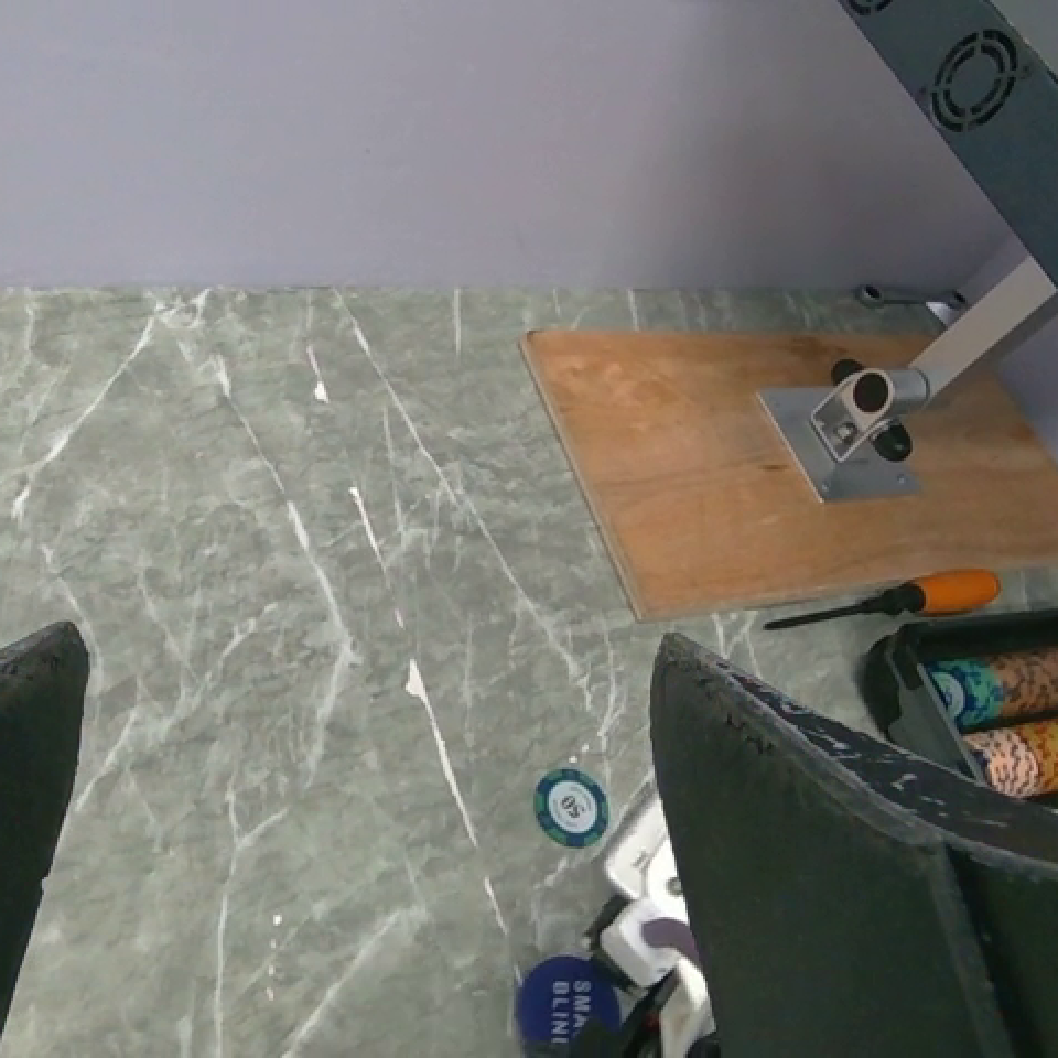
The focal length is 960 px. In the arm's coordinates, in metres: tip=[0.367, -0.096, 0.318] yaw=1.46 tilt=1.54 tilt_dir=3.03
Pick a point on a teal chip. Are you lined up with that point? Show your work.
Teal chip: pixel (574, 805)
Where the gripper would land, going straight down: (173, 1017)
Offset right in the image: about 0.182 m
Offset up in the image: about 0.109 m
Image right, in the arm's axes = (cos(yaw), sin(yaw)) = (cos(1.46), sin(1.46)) = (0.111, 0.994)
Image up, in the arm's axes = (-sin(yaw), cos(yaw)) = (-0.994, 0.111)
Move = offset right * image right + offset up * image up = 0.182 * (0.111, 0.994) + 0.109 * (-0.994, 0.111) = (-0.088, 0.193) m
Goal = tip + move = (0.367, -0.096) + (-0.088, 0.193) = (0.279, 0.097) m
Length of the move = sqrt((-0.088)^2 + 0.193^2) = 0.212 m
Lined up (within 0.02 m)? 0.212 >= 0.02, so no
